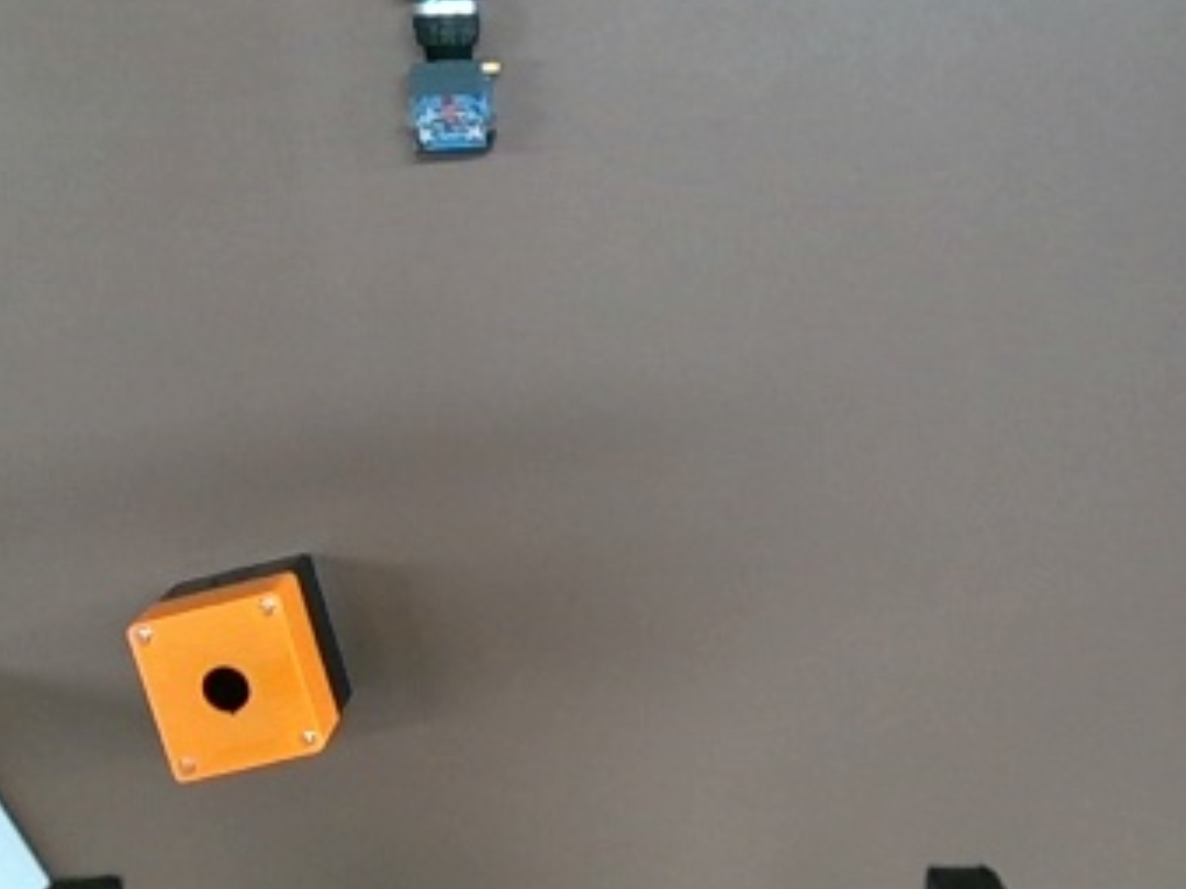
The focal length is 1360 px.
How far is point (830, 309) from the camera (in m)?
0.633
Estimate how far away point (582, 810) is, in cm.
67.9
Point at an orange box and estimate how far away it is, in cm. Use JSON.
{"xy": [239, 659], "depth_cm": 60.3}
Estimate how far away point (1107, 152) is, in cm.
61.8
